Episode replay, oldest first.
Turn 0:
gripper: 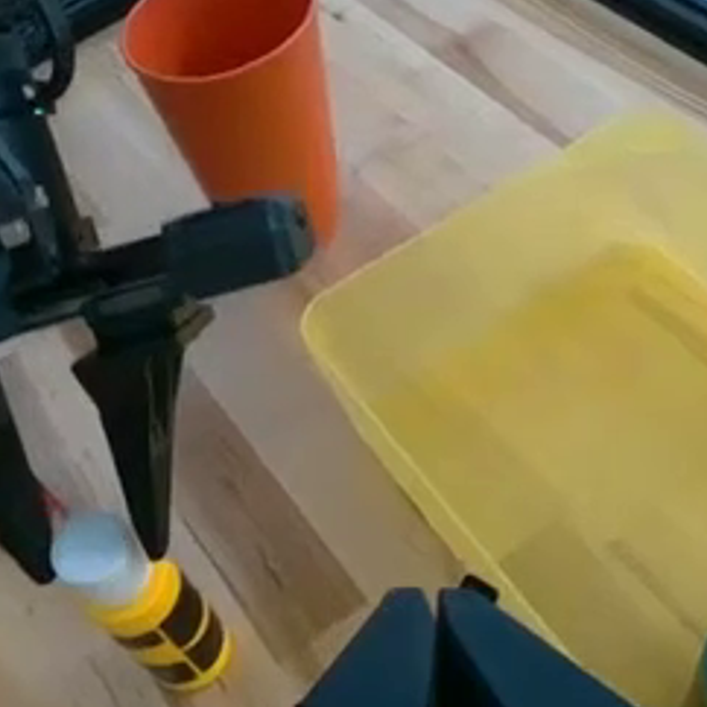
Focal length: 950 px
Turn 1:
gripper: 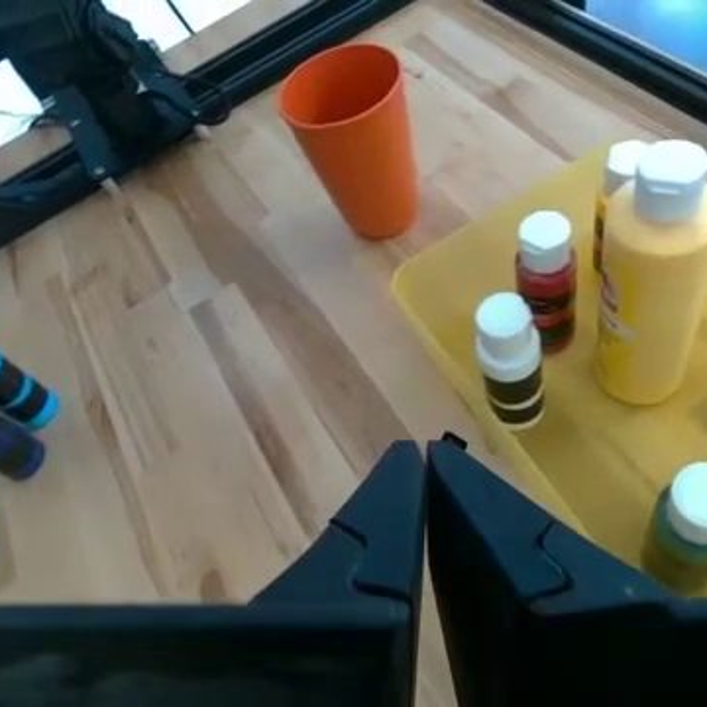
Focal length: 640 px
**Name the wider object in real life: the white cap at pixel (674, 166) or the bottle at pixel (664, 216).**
The bottle.

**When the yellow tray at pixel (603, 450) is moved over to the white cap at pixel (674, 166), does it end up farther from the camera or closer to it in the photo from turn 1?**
Closer.

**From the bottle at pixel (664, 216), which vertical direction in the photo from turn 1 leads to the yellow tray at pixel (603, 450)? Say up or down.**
Down.

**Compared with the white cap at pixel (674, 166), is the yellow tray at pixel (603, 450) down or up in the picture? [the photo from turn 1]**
Down.

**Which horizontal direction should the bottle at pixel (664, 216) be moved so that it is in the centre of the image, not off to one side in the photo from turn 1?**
Left.

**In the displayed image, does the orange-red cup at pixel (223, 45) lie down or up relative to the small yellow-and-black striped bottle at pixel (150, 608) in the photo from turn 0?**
Up.

